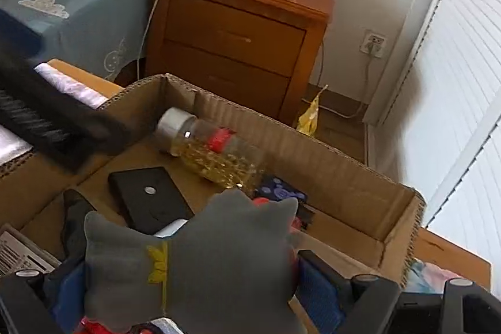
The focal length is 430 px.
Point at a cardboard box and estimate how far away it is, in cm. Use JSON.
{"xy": [368, 216], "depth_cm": 34.1}
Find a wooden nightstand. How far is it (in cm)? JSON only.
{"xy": [240, 34], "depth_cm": 111.1}
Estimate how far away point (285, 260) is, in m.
0.126
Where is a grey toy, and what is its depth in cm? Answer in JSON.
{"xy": [221, 284], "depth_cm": 12.1}
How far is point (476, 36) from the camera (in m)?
0.796
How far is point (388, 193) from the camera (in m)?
0.322
